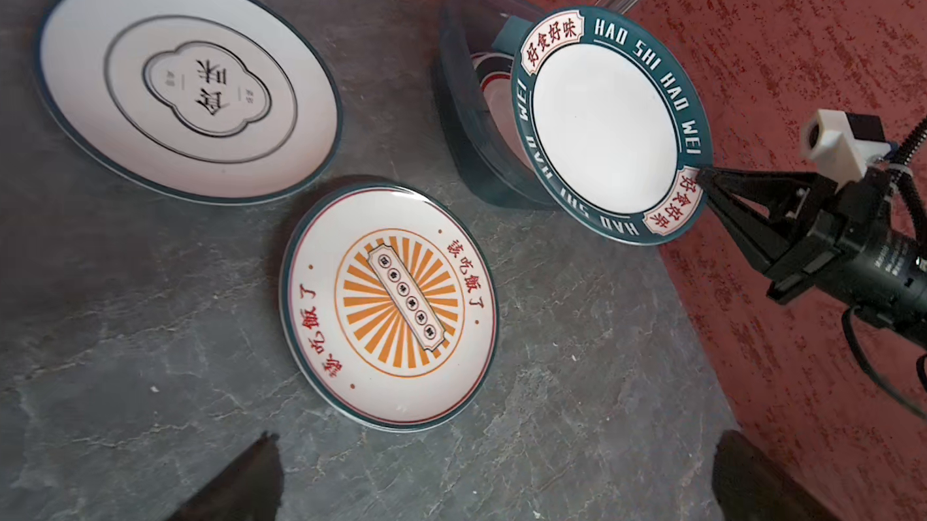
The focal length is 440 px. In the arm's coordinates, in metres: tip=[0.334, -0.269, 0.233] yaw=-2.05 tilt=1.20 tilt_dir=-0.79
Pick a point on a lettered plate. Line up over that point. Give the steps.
Lettered plate: pixel (387, 284)
Where the gripper would land: (235, 518)
Gap right in the picture ≈ 0.064 m
Gap up in the picture ≈ 0.146 m
Picture right, in the arm's axes = (cos(yaw), sin(yaw)) = (cos(-2.05), sin(-2.05)) = (-0.461, -0.887)
Picture up, in the arm's axes = (-sin(yaw), cos(yaw)) = (0.887, -0.461)
Move = gap right * picture right + gap up * picture up = 0.064 * (-0.461, -0.887) + 0.146 * (0.887, -0.461) = (0.100, -0.124) m
New position = tip + move = (0.334, -0.269) + (0.100, -0.124) = (0.434, -0.393) m
Distance to move = sqrt(0.100^2 + (-0.124)^2) = 0.159 m
Lined up already (within 0.02 m)? 0.159 >= 0.02, so no
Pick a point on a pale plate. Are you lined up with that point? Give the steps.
Pale plate: pixel (609, 116)
Where the gripper would land: (235, 518)
Gap right in the picture ≈ 0.154 m
Gap up in the picture ≈ 0.241 m
Picture right, in the arm's axes = (cos(yaw), sin(yaw)) = (cos(-2.05), sin(-2.05)) = (-0.461, -0.887)
Picture up, in the arm's axes = (-sin(yaw), cos(yaw)) = (0.887, -0.461)
Move = gap right * picture right + gap up * picture up = 0.154 * (-0.461, -0.887) + 0.241 * (0.887, -0.461) = (0.143, -0.248) m
New position = tip + move = (0.334, -0.269) + (0.143, -0.248) = (0.477, -0.517) m
Distance to move = sqrt(0.143^2 + (-0.248)^2) = 0.286 m
Lined up (within 0.02 m)? 0.286 >= 0.02, so no
